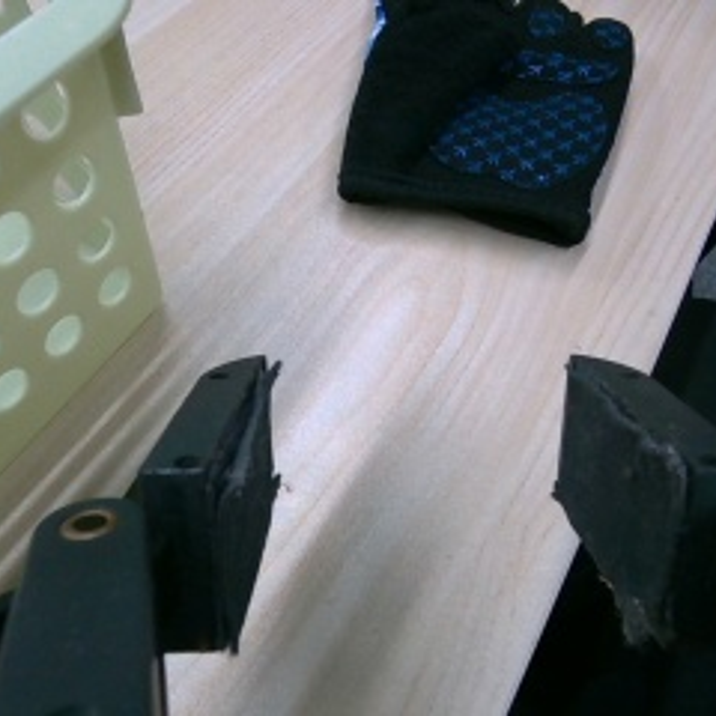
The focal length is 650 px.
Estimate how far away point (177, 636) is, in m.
0.072
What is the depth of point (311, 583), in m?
0.131
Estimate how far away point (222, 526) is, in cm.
7.2
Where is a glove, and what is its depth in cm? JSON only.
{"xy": [496, 82], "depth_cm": 20.6}
